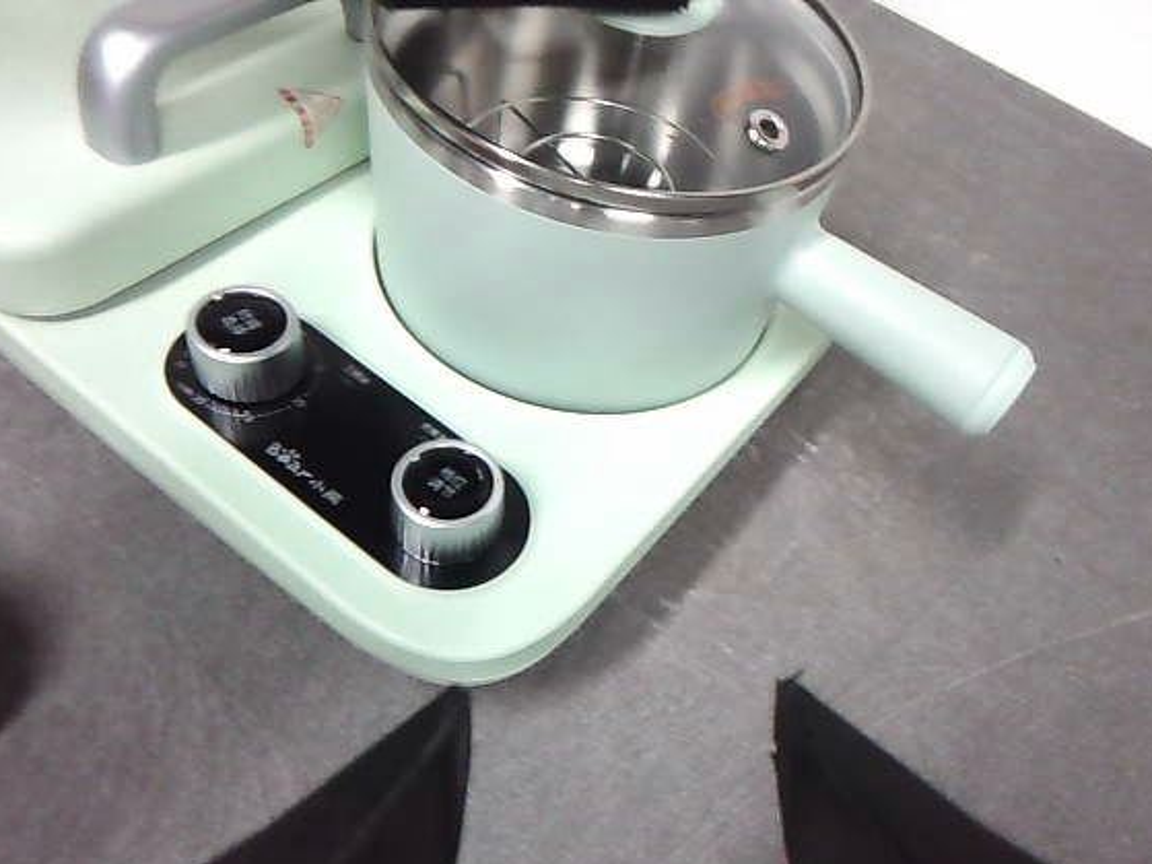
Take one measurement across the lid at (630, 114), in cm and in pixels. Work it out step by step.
True size ≈ 14.3 cm
Edge pixels: (396, 114), (860, 114)
Size in pixels = 860 - 396 = 464 px
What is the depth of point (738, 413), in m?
0.338
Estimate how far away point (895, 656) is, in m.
0.357
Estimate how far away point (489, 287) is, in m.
0.283
